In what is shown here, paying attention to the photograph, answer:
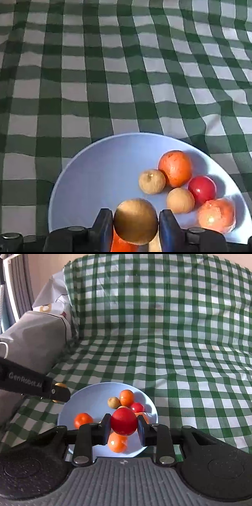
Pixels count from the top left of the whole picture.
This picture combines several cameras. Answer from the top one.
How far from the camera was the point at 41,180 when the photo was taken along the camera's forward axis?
0.273 meters

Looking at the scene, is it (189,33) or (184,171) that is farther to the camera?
(189,33)

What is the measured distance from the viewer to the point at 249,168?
342mm

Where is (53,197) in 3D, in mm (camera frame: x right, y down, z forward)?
(-61, 60, 240)

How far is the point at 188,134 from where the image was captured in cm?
35.5

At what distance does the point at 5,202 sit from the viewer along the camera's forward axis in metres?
0.249

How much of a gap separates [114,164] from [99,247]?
0.641 ft

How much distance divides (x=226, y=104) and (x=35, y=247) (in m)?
0.360

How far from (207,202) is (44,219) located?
15.0cm

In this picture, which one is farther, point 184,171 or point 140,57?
point 140,57

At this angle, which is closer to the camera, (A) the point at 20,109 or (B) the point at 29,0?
(A) the point at 20,109

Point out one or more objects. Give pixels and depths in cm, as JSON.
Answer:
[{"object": "pale blue plate", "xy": [97, 174], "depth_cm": 28.0}, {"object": "brown round fruit", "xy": [135, 222], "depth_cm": 12.9}, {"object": "green checked cloth", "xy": [186, 37], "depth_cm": 49.3}]

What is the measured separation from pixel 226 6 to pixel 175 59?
7.89 inches

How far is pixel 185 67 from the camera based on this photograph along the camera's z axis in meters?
0.439

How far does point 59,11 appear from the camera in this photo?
18.61 inches

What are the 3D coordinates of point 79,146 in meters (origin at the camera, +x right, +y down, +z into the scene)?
(-0.049, 0.021, 0.312)

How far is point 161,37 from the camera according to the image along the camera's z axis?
1.537 feet

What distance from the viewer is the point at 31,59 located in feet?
1.267
